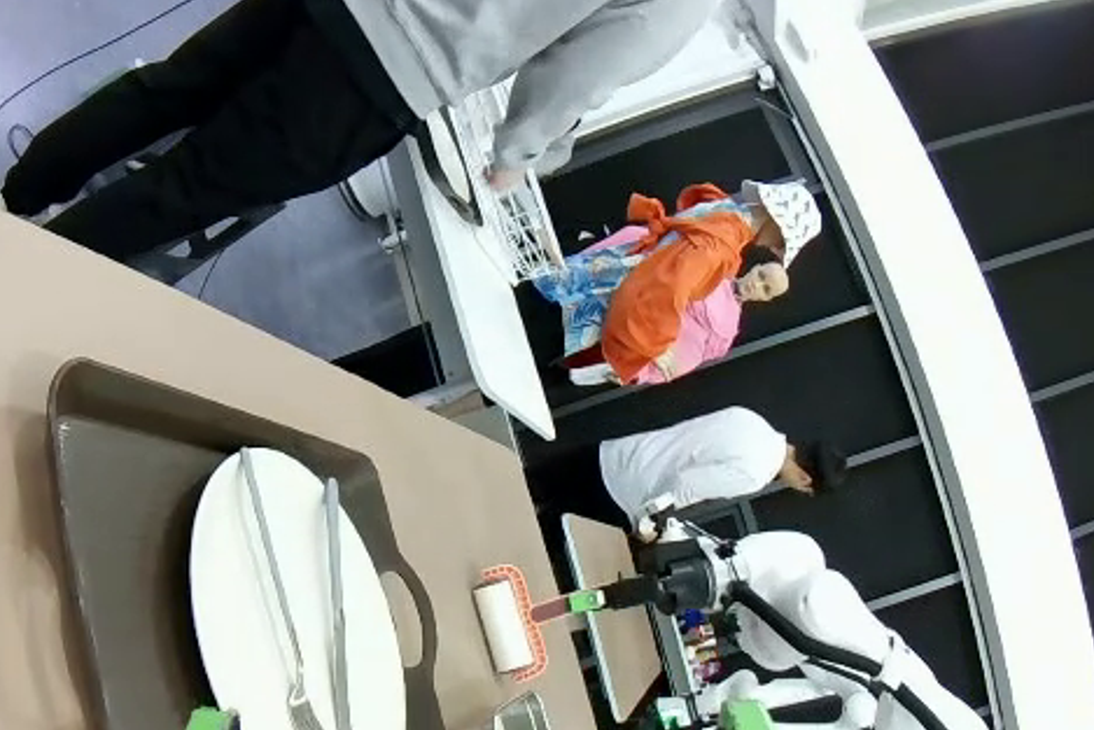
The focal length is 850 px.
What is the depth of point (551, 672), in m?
1.18
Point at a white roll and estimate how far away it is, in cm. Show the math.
Pixel: (500, 612)
Edge pixels: (491, 584), (516, 669)
Span in pixels = √((516 - 491)² + (669 - 584)²) = 89 px
Physical span ≈ 10.4 cm
Distance from the camera = focal length · physical span / span in pixels = 850 · 10.4 / 89 = 99.3 cm
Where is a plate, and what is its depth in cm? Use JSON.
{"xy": [234, 612], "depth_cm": 47.6}
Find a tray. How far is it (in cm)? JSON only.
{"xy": [136, 444], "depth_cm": 45.8}
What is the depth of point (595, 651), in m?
2.16
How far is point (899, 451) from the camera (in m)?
4.28
